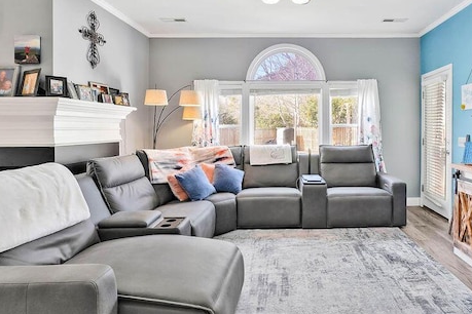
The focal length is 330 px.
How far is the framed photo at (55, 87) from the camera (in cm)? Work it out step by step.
Endpoints: (44, 86), (67, 86)
Real size ≈ 18.8 cm
Size in the image = 67 - 44 = 23 px
Depth = focal length * real size / size in the image = 330 * 18.8 / 23 = 269.7 cm
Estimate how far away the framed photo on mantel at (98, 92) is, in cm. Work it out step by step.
Endpoints: (89, 87), (108, 87)
Real size ≈ 19.4 cm
Size in the image = 108 - 89 = 19 px
Depth = focal length * real size / size in the image = 330 * 19.4 / 19 = 336.9 cm
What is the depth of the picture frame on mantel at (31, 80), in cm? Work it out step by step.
Endpoints: (32, 69), (28, 96)
Real size ≈ 22.7 cm
Size in the image = sqrt((32 - 28)^2 + (96 - 69)^2) = 27 px
Depth = focal length * real size / size in the image = 330 * 22.7 / 27 = 277.4 cm
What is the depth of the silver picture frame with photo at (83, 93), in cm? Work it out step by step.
Endpoints: (74, 84), (94, 100)
Real size ≈ 23.9 cm
Size in the image = sqrt((94 - 74)^2 + (100 - 84)^2) = 26 px
Depth = focal length * real size / size in the image = 330 * 23.9 / 26 = 303.3 cm
